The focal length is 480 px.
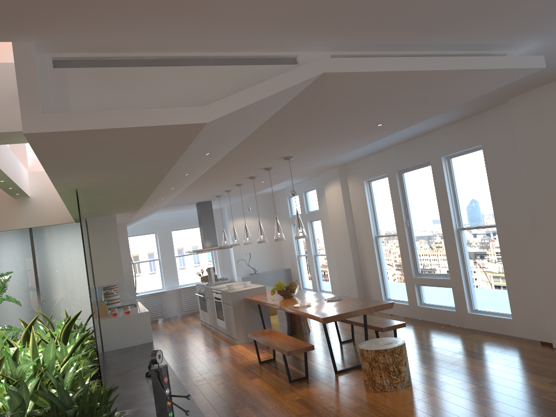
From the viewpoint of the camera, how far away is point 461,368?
4.89 metres

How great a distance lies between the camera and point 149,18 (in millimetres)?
2236

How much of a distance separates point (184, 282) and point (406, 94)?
31.8ft

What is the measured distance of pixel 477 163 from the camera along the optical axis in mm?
6118

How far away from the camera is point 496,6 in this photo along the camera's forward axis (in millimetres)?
2709

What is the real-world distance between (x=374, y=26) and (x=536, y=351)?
409 cm

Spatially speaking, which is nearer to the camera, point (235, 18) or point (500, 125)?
point (235, 18)

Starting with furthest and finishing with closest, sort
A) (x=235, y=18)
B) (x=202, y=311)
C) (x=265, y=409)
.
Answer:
(x=202, y=311) > (x=265, y=409) > (x=235, y=18)

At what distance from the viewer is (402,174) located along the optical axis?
296 inches

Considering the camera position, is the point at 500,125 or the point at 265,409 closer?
the point at 265,409

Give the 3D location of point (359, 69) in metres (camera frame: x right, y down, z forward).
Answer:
(0.49, -0.84, 2.92)

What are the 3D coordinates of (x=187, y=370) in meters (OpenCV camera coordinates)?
(-1.22, 2.18, 6.48)

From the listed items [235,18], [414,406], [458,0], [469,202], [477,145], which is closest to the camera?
[235,18]

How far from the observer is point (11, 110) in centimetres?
325

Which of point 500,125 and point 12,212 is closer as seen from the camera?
point 500,125

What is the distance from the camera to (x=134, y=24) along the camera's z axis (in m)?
2.27

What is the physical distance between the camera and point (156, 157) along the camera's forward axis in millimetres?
3265

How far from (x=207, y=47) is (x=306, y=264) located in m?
9.12

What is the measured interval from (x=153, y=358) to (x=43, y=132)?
1.86m

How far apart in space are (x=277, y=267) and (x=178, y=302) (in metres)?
2.67

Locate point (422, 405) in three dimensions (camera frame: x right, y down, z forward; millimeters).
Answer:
(1232, 1682, 4115)

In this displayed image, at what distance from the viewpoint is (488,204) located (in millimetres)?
6035

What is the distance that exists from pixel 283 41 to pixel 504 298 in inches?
185
